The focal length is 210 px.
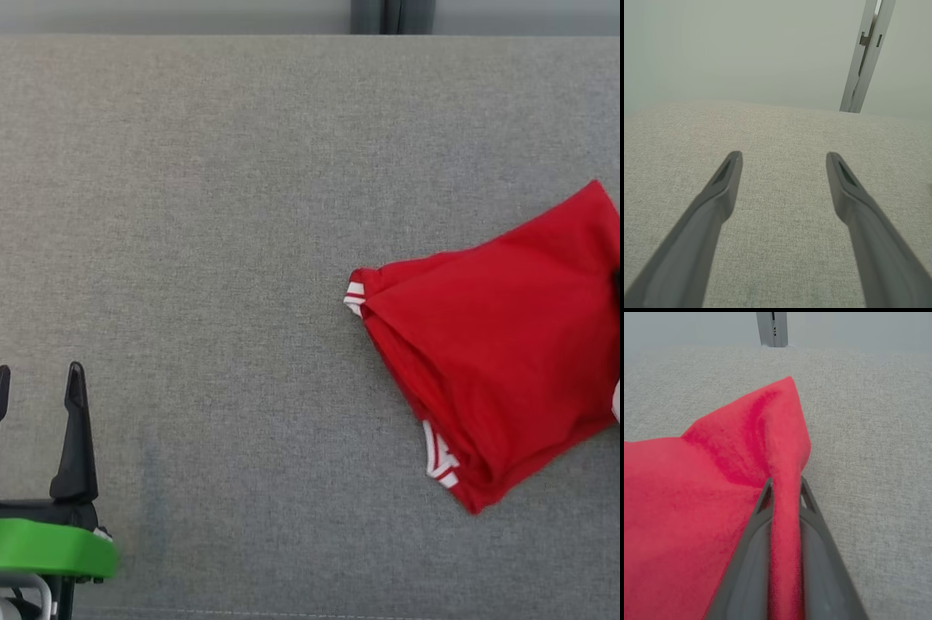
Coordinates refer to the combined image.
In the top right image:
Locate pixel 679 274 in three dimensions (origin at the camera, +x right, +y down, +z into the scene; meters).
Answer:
(-0.026, 0.032, 0.055)

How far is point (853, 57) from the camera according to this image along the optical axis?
648 mm

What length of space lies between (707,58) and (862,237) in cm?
75.3

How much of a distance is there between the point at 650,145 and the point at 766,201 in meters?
0.200

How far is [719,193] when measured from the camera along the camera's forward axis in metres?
0.078

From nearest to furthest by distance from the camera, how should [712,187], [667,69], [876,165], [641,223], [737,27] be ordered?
[712,187]
[641,223]
[876,165]
[737,27]
[667,69]

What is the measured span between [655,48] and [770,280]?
79.5 centimetres

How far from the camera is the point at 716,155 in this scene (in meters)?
0.282

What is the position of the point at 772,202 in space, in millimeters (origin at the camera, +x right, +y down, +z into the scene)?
(-6, 52, 226)

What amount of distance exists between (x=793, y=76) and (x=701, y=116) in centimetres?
42.3

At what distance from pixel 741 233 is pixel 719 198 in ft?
0.438

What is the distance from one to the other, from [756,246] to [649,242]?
0.096 meters

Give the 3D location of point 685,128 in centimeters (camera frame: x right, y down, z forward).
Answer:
(-15.1, -4.1, 33.7)

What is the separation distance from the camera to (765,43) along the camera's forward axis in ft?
2.105

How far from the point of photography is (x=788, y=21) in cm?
60.2

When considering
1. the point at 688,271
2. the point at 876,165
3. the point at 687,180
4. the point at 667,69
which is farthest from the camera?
the point at 667,69

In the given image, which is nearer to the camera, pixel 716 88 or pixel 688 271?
pixel 688 271

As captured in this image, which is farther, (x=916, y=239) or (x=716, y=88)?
(x=716, y=88)

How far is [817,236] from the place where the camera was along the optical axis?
0.655ft

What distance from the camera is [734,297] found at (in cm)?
16.0

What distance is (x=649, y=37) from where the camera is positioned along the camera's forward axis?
0.653 meters

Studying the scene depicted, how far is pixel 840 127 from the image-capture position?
372mm

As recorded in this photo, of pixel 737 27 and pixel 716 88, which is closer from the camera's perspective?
pixel 737 27
